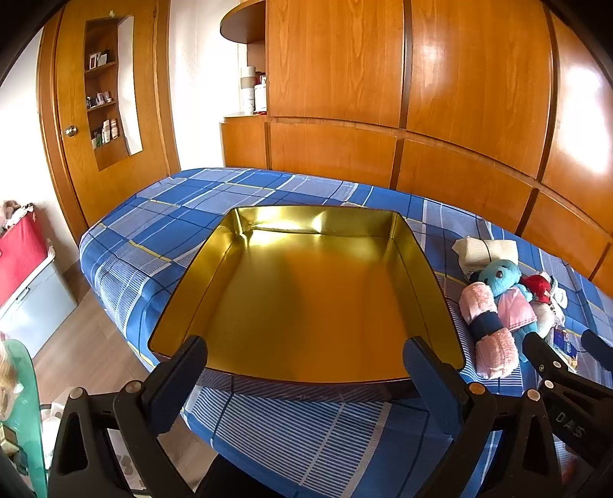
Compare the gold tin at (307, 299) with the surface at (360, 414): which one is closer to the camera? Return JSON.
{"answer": "surface at (360, 414)"}
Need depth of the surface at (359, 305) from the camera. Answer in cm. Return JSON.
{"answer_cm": 27}
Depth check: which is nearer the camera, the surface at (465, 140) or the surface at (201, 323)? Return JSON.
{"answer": "surface at (201, 323)"}
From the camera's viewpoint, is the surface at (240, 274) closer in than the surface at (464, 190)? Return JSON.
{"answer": true}
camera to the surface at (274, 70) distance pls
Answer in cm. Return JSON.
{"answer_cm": 48}
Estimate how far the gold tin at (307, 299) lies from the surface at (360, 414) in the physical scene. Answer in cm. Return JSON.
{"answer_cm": 15}
